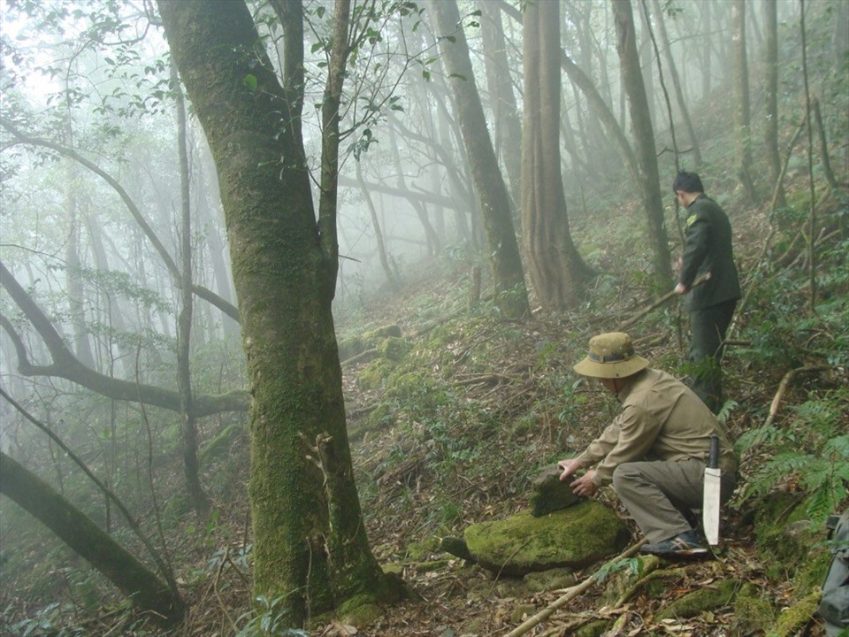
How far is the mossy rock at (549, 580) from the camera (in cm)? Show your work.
Opposite edges: (525, 584), (575, 575)
True size ≈ 32.8 cm
Size in pixels = √((575 − 525)² + (584 − 575)²) = 51 px
Focal length ≈ 660 px
Depth = focal length × true size / size in pixels = 660 × 32.8 / 51 = 424.5 cm
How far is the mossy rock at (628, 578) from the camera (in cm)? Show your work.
Opposite edges: (606, 602), (660, 559)
True size ≈ 38.5 cm
Size in pixels = √((660 − 606)² + (602 − 559)²) = 69 px
Depth = focal length × true size / size in pixels = 660 × 38.5 / 69 = 368.3 cm
